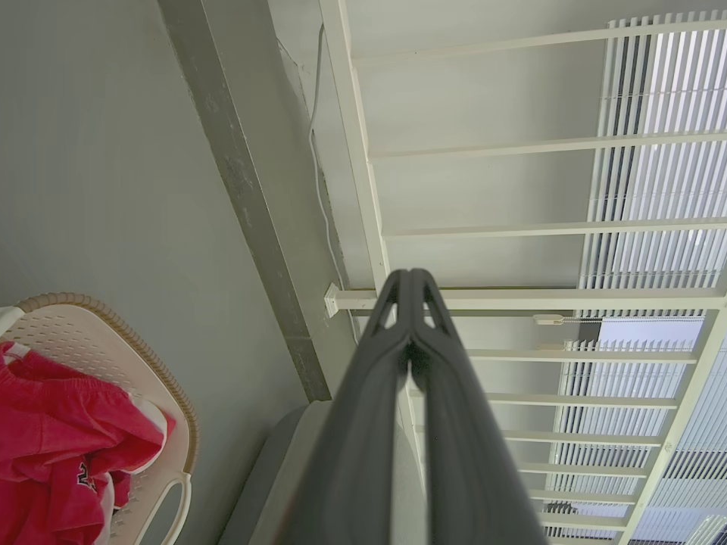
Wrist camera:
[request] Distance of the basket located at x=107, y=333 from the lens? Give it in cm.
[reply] ~36.0 centimetres
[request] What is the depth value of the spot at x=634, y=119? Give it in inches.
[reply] ~27.6 inches
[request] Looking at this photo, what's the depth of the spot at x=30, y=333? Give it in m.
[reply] ~0.363 metres
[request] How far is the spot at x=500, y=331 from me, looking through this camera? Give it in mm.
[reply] ~1143 millimetres
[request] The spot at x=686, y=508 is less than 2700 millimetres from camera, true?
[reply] yes
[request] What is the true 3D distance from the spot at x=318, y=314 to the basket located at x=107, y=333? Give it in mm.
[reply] ~634 millimetres
